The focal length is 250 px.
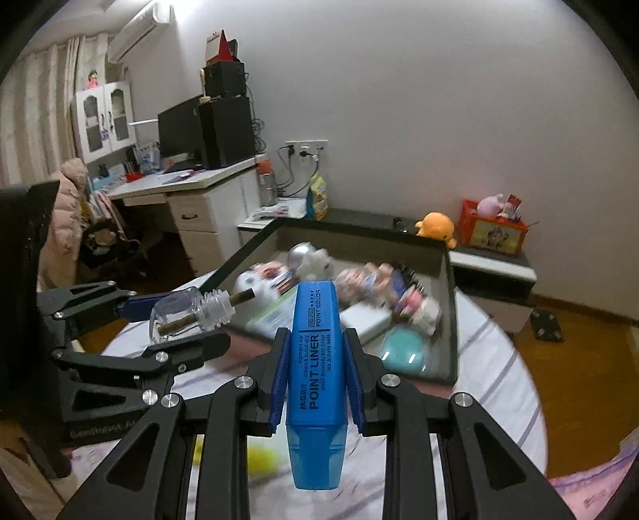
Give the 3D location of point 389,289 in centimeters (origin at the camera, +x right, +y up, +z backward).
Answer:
(8.1, -1.6, -25.9)

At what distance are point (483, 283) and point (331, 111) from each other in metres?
1.087

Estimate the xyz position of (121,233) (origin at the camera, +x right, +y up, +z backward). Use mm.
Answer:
(-1337, 282, -1297)

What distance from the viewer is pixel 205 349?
0.121 metres

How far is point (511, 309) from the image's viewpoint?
0.849 m

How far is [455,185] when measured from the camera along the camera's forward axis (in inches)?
40.29

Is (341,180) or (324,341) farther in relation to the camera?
(341,180)

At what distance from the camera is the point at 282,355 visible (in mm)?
89

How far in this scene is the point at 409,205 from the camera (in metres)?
1.183

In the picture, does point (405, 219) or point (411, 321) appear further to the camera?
point (405, 219)

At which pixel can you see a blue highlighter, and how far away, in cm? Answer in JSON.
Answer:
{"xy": [318, 359], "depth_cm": 9.5}

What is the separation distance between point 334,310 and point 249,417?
6.4 centimetres

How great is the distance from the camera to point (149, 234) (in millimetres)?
1933

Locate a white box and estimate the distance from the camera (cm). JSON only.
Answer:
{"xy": [365, 319], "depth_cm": 25.1}

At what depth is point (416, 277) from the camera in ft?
1.114

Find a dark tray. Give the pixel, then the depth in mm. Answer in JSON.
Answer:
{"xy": [451, 316], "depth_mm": 216}

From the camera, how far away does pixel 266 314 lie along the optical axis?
254mm

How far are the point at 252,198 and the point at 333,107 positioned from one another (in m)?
0.643

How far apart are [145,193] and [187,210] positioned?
37.7 centimetres

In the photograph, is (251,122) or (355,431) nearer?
(355,431)

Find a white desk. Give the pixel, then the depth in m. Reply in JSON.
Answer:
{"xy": [200, 195], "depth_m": 0.949}
